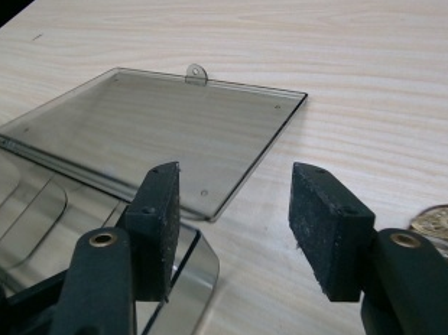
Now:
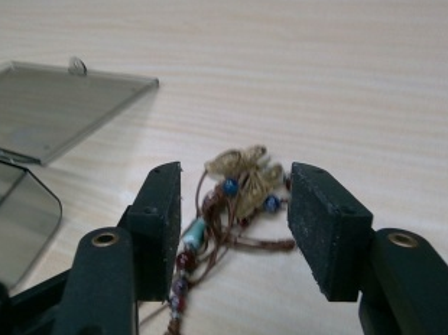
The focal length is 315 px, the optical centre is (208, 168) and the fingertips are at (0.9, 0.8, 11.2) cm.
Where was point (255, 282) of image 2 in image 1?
out of view
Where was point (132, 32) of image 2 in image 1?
[253, 32]
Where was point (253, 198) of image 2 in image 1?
out of view
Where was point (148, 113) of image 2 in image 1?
[299, 137]
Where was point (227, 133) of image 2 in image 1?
[425, 173]
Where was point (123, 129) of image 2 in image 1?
[272, 158]
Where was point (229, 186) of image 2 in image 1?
out of view
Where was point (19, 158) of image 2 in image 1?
[189, 214]
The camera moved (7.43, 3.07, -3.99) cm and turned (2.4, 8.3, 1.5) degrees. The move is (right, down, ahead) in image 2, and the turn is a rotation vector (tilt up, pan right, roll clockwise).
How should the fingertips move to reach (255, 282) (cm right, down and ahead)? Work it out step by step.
Same point in image 1: out of view, so can't triangulate
Depth ≈ 15.2 cm
Right of the camera = (x - centre x) · depth / focal length = (255 - 208) · 15.2 / 315 = 2.3 cm
Down from the camera = (y - centre y) · depth / focal length = (282 - 168) · 15.2 / 315 = 5.5 cm
Offset = (right, down, depth) - fingertips = (2.3, 5.5, 15.2) - (0.9, 0.8, 11.2) = (1.4, 4.7, 4.0) cm
Is that point where the fingertips would close? no
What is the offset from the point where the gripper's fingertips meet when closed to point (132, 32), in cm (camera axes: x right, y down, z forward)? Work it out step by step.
Same point in image 1: (253, 32)
Lens distortion: small
Without the rotation = (253, 32) rotated by (-2.4, -8.3, -1.5) degrees = (203, 48)
Disparity in x = 203 - 132 = 71 px
Pixels from centre = 203 - 208 = -5 px
Depth = (focal length · move right - pixels from centre · move ahead) / disparity = (315 · 7.43 - (-5) · (-3.99)) / 71 = (2340.45 - 19.95) / 71 = 2320.5 / 71 = 32.7 cm
Right of the camera = (x - centre x) · depth / focal length = (132 - 208) · 32.7 / 315 = -7.9 cm
Down from the camera = (y - centre y) · depth / focal length = (32 - 168) · 32.7 / 315 = -14.1 cm
Offset = (right, down, depth) - fingertips = (-7.9, -14.1, 32.7) - (0.9, 0.8, 11.2) = (-8.8, -14.9, 21.5) cm
Is that point where the fingertips would close? no
